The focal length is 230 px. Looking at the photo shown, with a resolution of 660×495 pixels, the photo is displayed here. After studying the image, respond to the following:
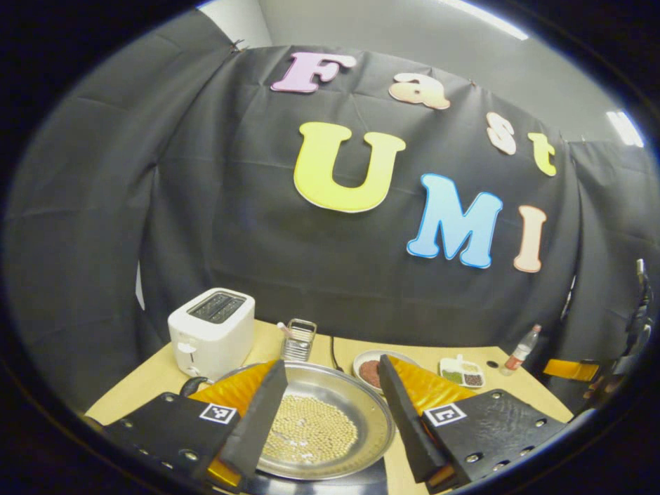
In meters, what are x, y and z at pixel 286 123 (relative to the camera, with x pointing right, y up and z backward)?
(-0.150, 0.474, -0.642)

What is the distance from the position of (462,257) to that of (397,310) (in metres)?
0.323

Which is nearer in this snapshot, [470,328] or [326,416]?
[326,416]

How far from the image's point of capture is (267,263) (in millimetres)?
715

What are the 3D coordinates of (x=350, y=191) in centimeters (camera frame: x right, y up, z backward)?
(6.1, 19.6, -66.7)

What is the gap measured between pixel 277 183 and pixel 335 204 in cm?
19.9

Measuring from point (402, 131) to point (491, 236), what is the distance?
1.802ft

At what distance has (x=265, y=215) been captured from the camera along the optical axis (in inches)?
27.11

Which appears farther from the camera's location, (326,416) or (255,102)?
(255,102)

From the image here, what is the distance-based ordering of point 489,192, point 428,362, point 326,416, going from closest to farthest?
point 326,416
point 428,362
point 489,192

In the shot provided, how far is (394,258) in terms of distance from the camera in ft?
2.345

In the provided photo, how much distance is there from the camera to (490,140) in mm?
639

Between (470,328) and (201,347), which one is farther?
(470,328)

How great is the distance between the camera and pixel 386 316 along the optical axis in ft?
2.440

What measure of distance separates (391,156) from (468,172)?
12.10 inches

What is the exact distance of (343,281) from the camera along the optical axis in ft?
2.385

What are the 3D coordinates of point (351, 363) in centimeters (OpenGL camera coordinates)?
(6.1, -38.3, -57.3)

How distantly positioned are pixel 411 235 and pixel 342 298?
0.329m

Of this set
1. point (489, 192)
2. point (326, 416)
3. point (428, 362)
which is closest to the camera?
point (326, 416)

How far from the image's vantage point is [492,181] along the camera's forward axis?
2.182ft

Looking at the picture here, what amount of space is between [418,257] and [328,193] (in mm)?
379

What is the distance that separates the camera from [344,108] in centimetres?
63.5

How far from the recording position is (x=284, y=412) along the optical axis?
0.297m
